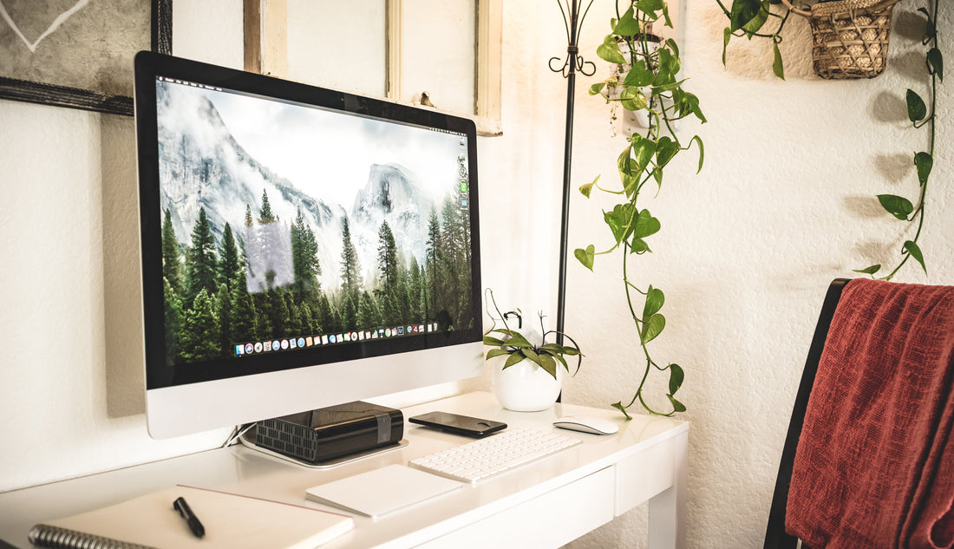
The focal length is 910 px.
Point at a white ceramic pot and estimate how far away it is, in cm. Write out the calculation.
Location: (526, 386)
Edge pixels: (493, 381), (559, 389)
Apparent span = √((559 - 493)² + (389 - 381)²) = 66 px
Real span ≈ 11.2 cm
Depth = focal length · real span / apparent span = 910 · 11.2 / 66 = 154.4 cm
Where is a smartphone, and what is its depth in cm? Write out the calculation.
Location: (458, 423)
Edge pixels: (408, 418), (506, 428)
Apparent span = √((506 - 408)² + (428 - 418)²) = 99 px
Real span ≈ 15.2 cm
Depth = focal length · real span / apparent span = 910 · 15.2 / 99 = 139.7 cm
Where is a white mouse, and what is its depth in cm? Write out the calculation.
Location: (588, 424)
Edge pixels: (554, 421), (618, 427)
Apparent span = √((618 - 554)² + (427 - 421)²) = 64 px
Real span ≈ 10.0 cm
Depth = focal length · real span / apparent span = 910 · 10.0 / 64 = 142.2 cm
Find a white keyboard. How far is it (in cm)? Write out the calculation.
Location: (493, 454)
Edge pixels: (409, 465), (578, 438)
Apparent span = √((578 - 409)² + (465 - 438)²) = 171 px
Real span ≈ 23.4 cm
Depth = focal length · real span / apparent span = 910 · 23.4 / 171 = 124.5 cm
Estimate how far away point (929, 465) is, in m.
1.190
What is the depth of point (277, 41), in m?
1.341
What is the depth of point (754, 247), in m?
1.681
